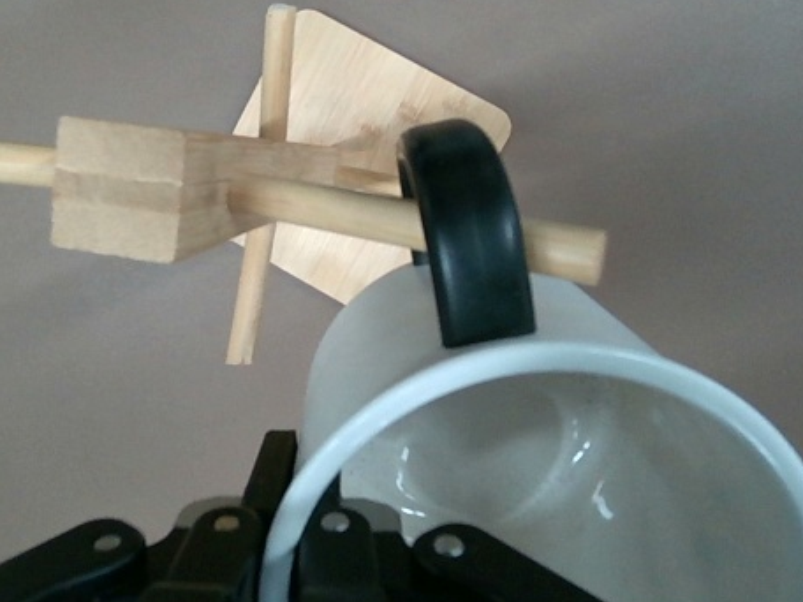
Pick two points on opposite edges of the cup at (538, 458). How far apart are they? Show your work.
Actual size ≈ 8.7 cm
Opposite edges: (300, 458), (800, 458)
Apparent size = 800 − 300 = 500 px
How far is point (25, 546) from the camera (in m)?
0.52
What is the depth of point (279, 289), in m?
0.47
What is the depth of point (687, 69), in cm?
42.2
